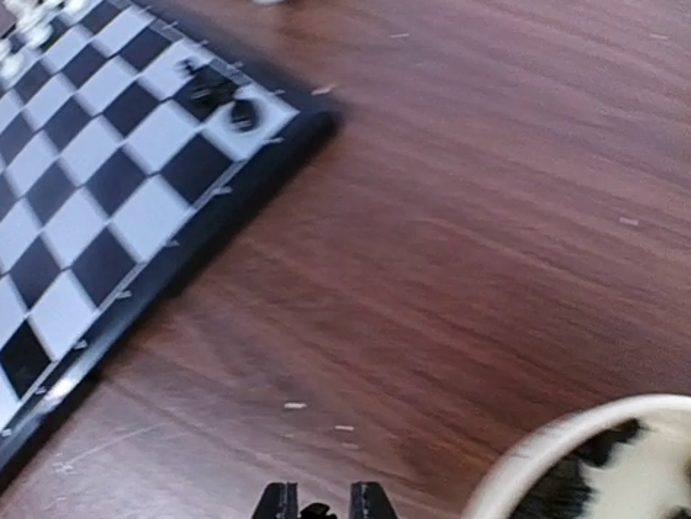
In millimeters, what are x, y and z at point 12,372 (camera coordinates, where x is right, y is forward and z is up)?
(-160, 198, -56)

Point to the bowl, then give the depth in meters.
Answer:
(526, 468), 0.138 meters

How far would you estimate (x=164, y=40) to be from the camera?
0.825ft

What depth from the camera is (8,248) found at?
0.22 meters

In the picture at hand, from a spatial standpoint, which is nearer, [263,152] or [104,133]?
[263,152]

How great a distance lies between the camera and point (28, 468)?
7.78 inches

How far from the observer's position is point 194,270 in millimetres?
212

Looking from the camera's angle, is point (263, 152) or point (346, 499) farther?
point (263, 152)

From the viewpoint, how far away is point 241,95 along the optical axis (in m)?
0.23

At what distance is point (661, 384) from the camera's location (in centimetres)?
16.9

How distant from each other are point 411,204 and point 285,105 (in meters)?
0.07

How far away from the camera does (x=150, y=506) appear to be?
0.18 metres

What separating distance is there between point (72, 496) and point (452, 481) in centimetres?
17.2

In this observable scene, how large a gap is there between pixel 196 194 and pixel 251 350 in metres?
0.07

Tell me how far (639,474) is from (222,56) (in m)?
0.27

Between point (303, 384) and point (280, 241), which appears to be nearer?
point (303, 384)

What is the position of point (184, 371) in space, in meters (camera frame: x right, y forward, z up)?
(-0.069, 0.203, -0.049)

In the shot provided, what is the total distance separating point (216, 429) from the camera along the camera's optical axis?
193mm
